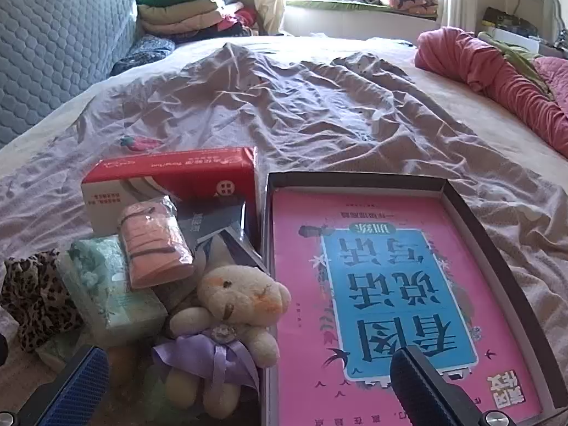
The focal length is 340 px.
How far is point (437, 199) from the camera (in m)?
0.37
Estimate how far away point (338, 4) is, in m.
2.31
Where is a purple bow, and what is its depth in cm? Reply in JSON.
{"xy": [220, 363], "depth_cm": 17.6}
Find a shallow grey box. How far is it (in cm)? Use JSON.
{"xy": [497, 267], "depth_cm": 26.4}
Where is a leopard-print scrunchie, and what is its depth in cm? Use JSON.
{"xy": [36, 294], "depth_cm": 22.9}
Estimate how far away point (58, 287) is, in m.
0.23
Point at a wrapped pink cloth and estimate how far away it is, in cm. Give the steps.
Location: (154, 242)
Edges: (123, 249), (183, 236)
Size in the image = √((183 − 123)² + (249 − 236)²) = 61 px
True size ≈ 4.4 cm
Distance from the camera = focal length × true size ÷ size in the image = 340 × 4.4 ÷ 61 = 24.5 cm
